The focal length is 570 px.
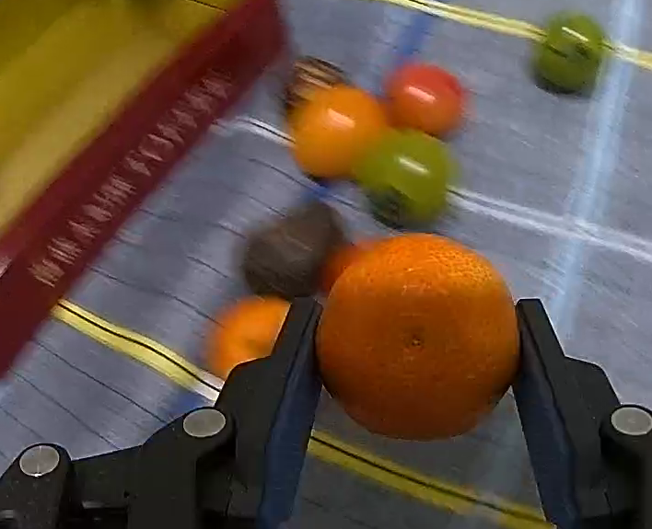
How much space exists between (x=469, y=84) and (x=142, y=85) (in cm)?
14.8

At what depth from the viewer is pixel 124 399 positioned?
202 mm

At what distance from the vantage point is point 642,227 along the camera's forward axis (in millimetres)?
198

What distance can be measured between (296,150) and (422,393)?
0.15 metres

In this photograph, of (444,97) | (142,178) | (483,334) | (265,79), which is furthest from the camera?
(265,79)

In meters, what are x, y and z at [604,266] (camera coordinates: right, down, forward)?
(0.104, 0.003, 0.195)

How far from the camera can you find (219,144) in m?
0.26

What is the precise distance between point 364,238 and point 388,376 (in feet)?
0.41

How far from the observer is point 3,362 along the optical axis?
0.21m

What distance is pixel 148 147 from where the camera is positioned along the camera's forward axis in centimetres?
23.1

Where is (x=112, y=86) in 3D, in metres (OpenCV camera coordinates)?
(-0.123, -0.095, 0.292)

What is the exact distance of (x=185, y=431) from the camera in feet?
0.26

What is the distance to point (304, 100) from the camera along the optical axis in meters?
0.24

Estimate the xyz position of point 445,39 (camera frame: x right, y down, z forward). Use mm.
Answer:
(59, -114, 265)

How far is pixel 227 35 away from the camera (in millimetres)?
234

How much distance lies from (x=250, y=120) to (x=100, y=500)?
209mm

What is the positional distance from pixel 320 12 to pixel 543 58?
0.13 metres

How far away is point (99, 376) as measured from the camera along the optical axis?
0.687 feet

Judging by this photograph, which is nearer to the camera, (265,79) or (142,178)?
(142,178)

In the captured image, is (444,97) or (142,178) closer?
(444,97)

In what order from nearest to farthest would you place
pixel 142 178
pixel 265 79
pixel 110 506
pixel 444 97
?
pixel 110 506 < pixel 444 97 < pixel 142 178 < pixel 265 79

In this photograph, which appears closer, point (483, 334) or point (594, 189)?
point (483, 334)

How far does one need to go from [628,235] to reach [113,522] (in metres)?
0.20
